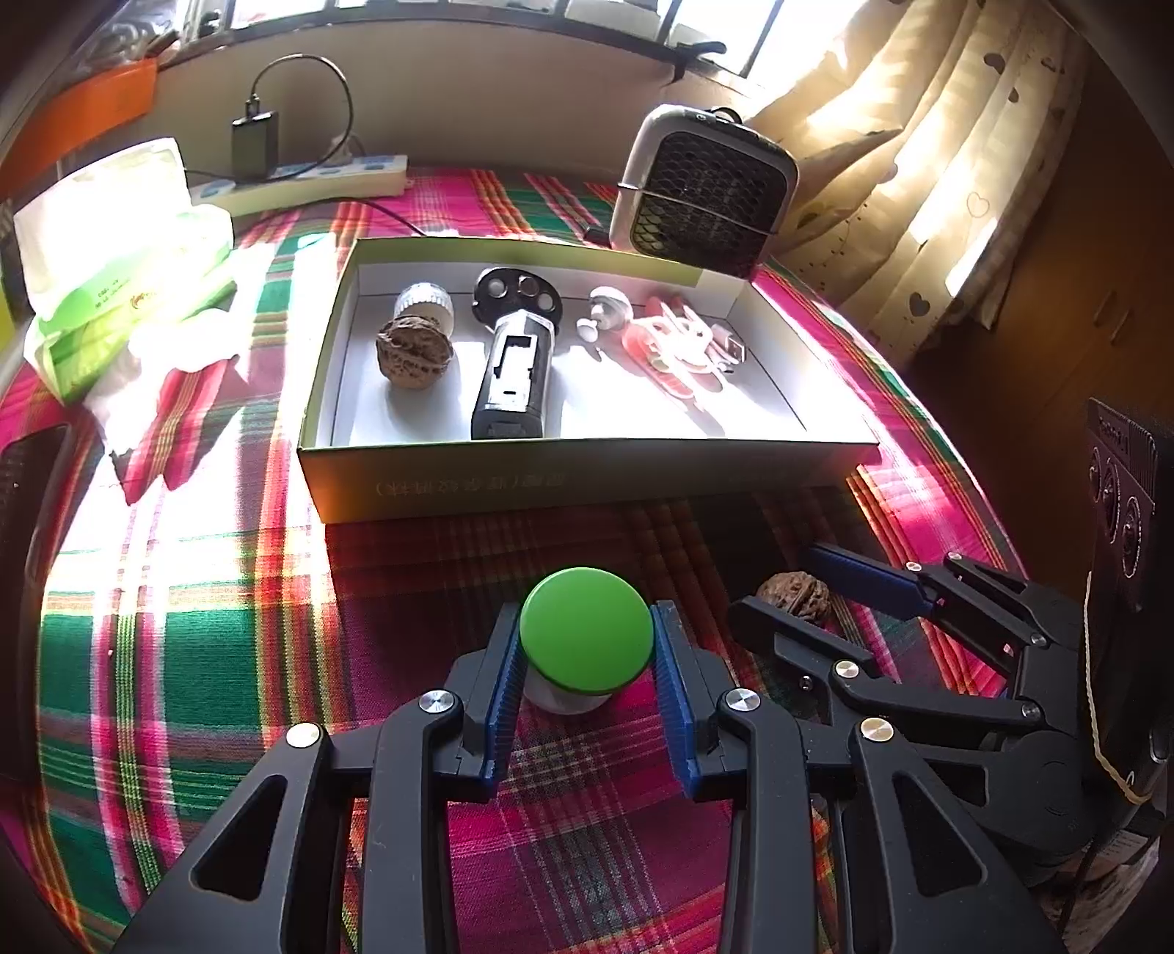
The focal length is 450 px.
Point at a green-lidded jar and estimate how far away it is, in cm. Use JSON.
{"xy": [585, 632], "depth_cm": 10.3}
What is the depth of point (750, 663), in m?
0.144
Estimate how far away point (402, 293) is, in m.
0.174
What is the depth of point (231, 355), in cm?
15.9
